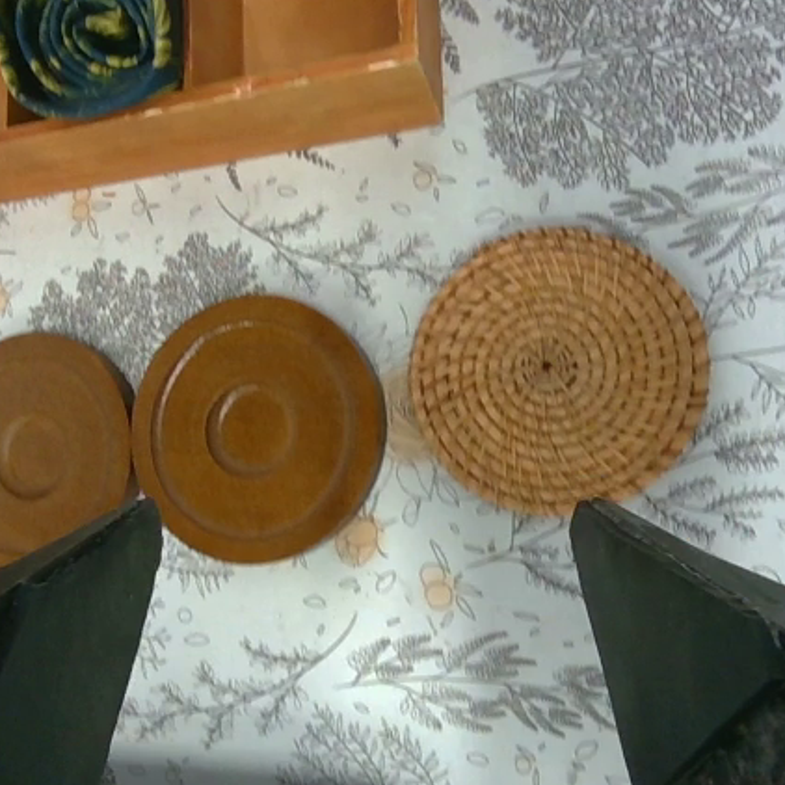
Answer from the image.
Where is the tan woven coaster at pixel column 558, row 376 left-right relative to the gripper fingers, and how far?
right: 6.9 cm
L/R offset to the dark brown wooden disc coaster at pixel column 30, row 436 from the tips?
left: 15.3 cm
Could you estimate how far the dark brown wooden disc coaster at pixel column 30, row 436 is from the camera?
32.8 cm
